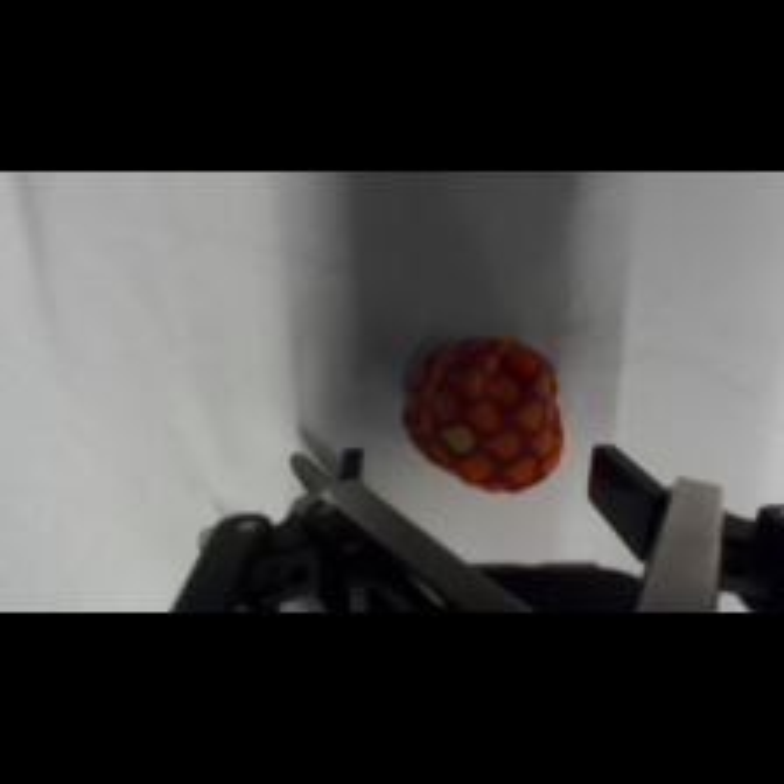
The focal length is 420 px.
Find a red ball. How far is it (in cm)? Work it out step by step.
Position in the image: (484, 414)
Endpoints: (404, 416), (558, 416)
Size in the image = 558 - 404 = 154 px
Real size ~ 6.1 cm
Depth = focal length * real size / size in the image = 420 * 6.1 / 154 = 16.6 cm
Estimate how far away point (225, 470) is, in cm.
21.2
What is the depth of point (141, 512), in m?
0.216
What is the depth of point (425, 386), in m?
0.175
